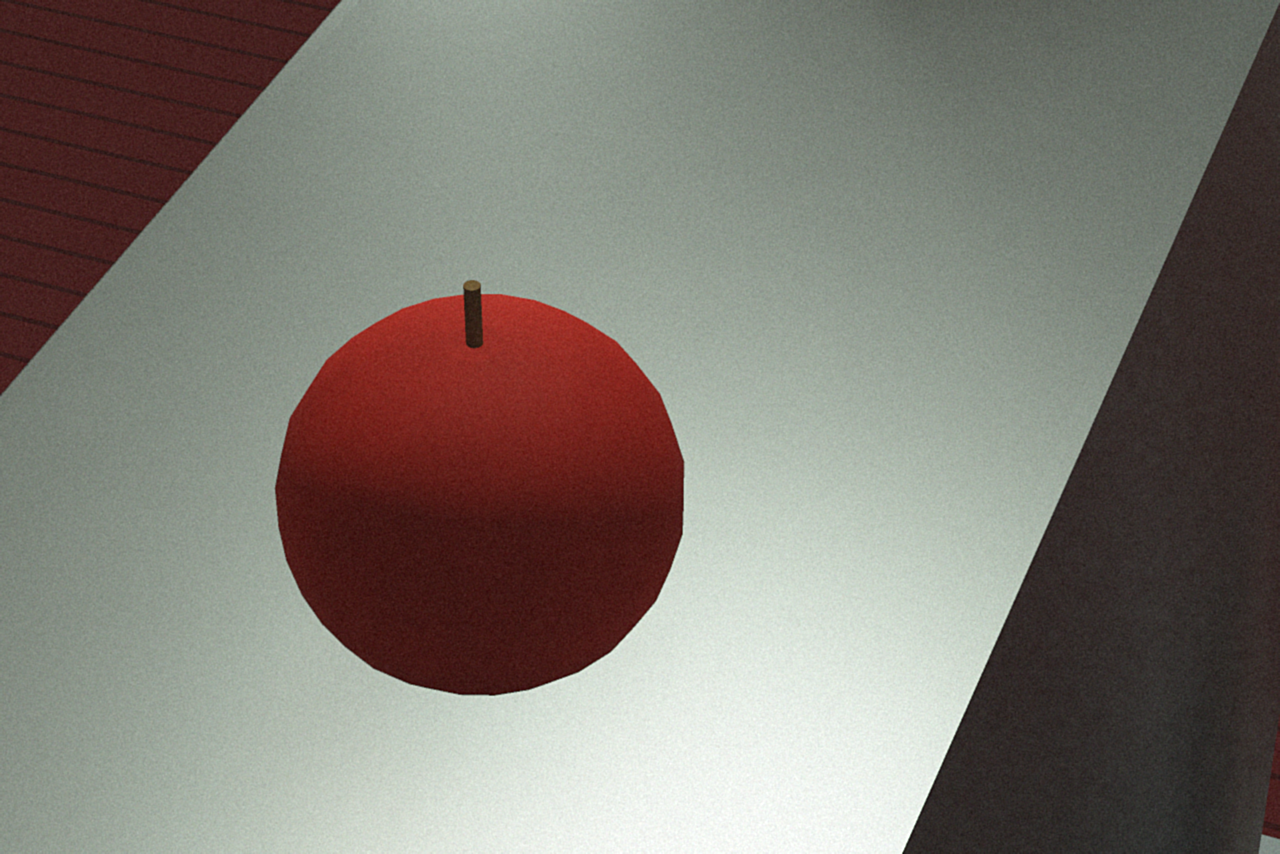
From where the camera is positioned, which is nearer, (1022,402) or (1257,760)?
(1022,402)

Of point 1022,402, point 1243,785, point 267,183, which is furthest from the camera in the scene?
point 1243,785

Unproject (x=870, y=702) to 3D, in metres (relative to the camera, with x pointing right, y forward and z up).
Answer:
(0.034, 0.505, -0.041)

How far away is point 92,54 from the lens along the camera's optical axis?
312.9 cm

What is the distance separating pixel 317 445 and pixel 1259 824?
59.6 centimetres

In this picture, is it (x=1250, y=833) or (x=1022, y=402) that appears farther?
(x=1250, y=833)

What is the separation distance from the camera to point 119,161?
117.66 inches

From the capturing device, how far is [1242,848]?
982 mm

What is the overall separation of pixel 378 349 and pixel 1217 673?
1.255 ft

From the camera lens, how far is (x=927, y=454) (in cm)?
55.1

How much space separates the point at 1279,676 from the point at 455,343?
54.1 cm

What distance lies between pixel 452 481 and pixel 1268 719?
54.6 centimetres

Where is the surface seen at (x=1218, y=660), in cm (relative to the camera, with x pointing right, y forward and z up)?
(13.9, 81.4, -5.6)

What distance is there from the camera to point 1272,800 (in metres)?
2.35

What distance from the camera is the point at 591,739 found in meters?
0.50

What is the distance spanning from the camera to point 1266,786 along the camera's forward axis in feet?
3.32

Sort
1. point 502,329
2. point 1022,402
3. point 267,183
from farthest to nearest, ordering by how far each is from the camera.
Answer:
point 267,183
point 1022,402
point 502,329

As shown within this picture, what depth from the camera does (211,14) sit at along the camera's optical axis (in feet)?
10.45

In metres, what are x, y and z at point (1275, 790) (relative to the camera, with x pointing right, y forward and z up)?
(0.442, 2.359, -0.253)

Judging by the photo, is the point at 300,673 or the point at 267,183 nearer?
the point at 300,673

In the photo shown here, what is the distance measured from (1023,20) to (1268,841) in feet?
1.76

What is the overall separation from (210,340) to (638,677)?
0.11m

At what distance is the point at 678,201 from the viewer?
0.61 metres
